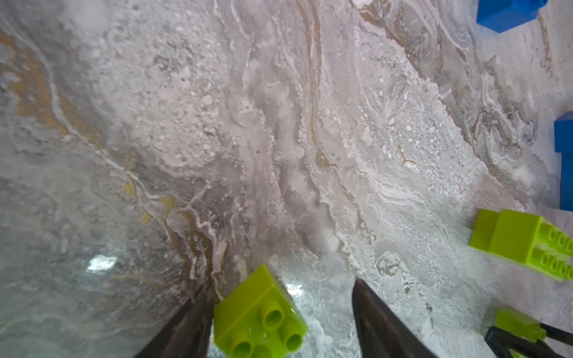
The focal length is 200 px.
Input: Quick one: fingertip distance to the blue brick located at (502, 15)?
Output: 0.219 m.
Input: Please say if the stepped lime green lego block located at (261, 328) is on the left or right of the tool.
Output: Left.
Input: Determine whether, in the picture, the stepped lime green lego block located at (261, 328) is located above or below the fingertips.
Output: Below.
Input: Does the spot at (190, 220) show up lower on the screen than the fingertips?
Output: No.
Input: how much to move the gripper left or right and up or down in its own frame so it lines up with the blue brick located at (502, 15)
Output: 0.150 m to the right, then 0.118 m up.
